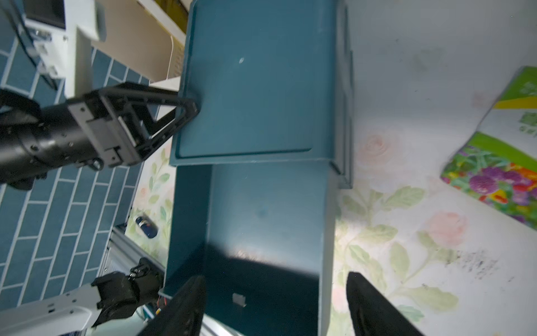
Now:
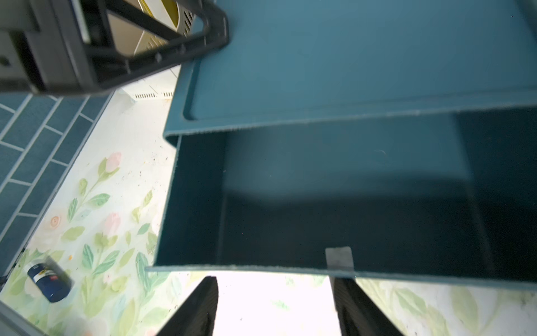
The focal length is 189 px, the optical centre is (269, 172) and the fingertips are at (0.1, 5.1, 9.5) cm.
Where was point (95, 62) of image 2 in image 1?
[139, 151]
